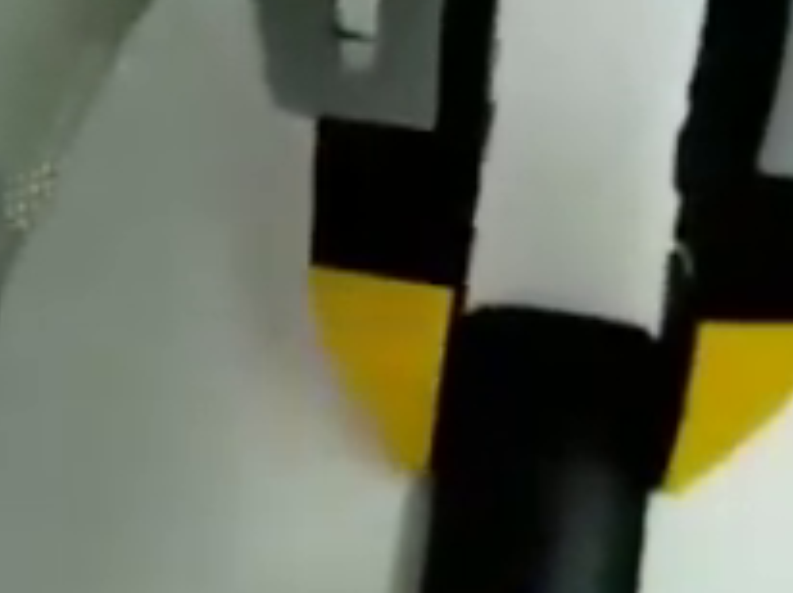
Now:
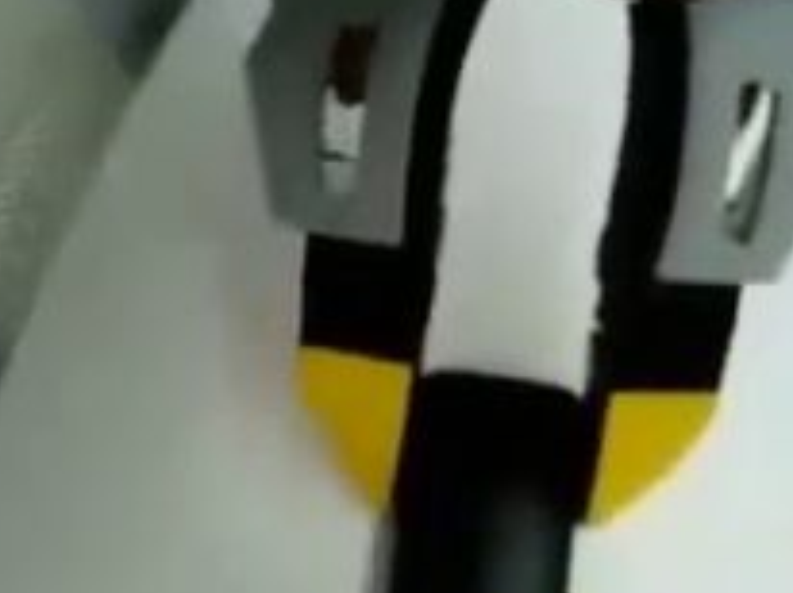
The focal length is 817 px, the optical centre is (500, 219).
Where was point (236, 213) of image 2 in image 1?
[259, 153]
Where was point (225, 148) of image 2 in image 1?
[248, 64]
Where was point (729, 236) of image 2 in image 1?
out of view
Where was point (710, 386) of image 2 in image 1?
out of view
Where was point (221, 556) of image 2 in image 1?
[233, 527]
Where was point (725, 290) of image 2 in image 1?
out of view
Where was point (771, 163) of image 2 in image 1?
out of view
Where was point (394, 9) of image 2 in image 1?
out of view
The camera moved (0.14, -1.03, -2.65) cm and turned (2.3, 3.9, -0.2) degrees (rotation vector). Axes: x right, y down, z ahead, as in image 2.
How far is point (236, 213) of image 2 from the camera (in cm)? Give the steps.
Match in image 1: (259, 153)
Lens distortion: too large to triangulate
Depth by eye ≈ 19.6 cm
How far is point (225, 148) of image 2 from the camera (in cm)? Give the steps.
Match in image 1: (248, 64)
Lens distortion: too large to triangulate
Depth by eye ≈ 20.4 cm
